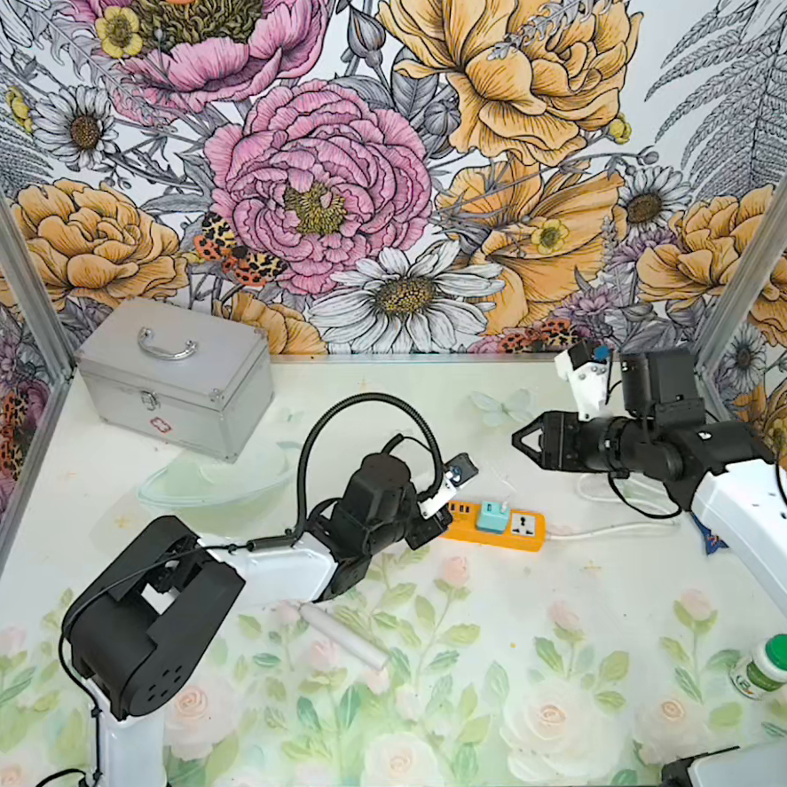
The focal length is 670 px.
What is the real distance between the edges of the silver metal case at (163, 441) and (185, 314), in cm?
20.6
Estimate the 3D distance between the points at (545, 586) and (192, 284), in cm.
74.6
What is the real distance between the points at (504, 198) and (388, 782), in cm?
82.1
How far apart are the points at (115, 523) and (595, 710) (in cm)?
72.1
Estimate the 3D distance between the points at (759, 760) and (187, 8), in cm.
99.7
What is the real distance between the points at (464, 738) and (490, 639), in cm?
13.4
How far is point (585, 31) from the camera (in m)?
0.852
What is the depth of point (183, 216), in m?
1.044
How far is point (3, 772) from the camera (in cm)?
80.5
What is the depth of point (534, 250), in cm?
109.6
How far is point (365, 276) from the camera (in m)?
1.136
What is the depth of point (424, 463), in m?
0.763
